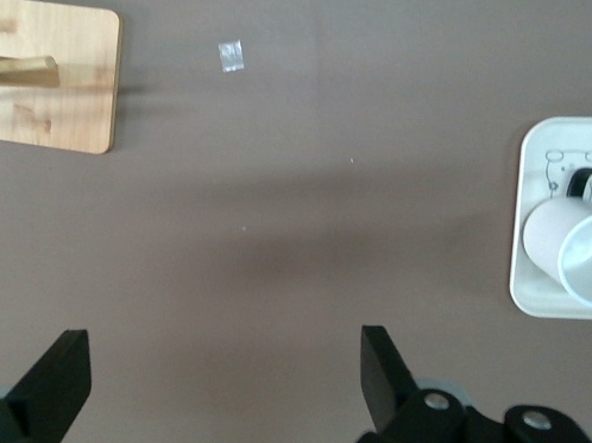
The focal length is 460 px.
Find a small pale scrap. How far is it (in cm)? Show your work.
Pixel: (231, 55)
Opposite edges: (228, 41), (234, 72)
Size in pixels = sqrt((234 - 228)^2 + (72 - 41)^2) = 32 px
Physical size: about 3.3 cm
Depth = focal length * physical size / size in pixels = 460 * 3.3 / 32 = 47.4 cm
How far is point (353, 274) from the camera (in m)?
0.527
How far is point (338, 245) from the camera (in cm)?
52.3
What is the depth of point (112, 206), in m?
0.541
